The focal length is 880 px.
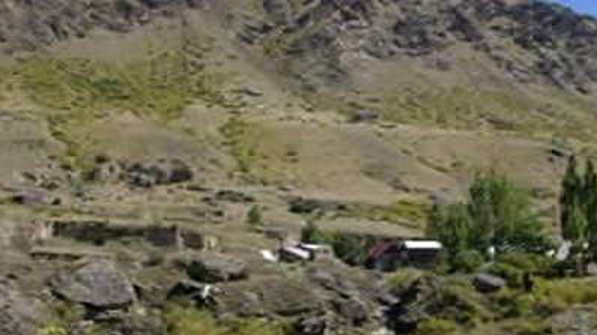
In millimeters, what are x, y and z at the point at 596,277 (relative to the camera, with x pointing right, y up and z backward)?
(21209, -7795, -60924)

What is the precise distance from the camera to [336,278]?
57396 millimetres

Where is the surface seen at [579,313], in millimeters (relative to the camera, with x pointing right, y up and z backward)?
(17494, -9063, -53193)

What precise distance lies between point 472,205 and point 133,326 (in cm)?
3896

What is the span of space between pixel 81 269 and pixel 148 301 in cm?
403

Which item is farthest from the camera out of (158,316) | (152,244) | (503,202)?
(503,202)

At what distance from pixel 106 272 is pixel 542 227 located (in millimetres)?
41764

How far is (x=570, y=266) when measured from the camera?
6342 cm

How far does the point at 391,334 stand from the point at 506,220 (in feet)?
82.3

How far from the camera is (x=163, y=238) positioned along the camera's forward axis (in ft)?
214

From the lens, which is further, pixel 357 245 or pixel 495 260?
pixel 357 245

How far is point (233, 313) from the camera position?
167 feet

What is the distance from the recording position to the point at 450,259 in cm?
6806

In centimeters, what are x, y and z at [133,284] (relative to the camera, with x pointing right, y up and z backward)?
(-939, -673, -5122)

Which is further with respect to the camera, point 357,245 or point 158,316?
point 357,245

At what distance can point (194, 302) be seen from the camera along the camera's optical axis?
168ft

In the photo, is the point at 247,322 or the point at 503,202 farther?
the point at 503,202

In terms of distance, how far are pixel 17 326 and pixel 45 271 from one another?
629 cm

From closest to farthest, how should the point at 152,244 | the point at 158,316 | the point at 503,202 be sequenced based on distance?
1. the point at 158,316
2. the point at 152,244
3. the point at 503,202

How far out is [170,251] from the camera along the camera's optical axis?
2377 inches

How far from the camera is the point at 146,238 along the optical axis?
211 ft

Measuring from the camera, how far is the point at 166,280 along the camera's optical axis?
52.6 metres

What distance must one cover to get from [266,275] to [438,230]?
26863 millimetres
